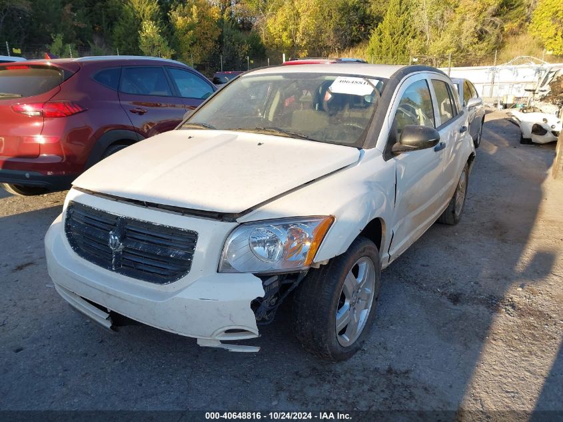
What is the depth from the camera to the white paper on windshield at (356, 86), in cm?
343.2
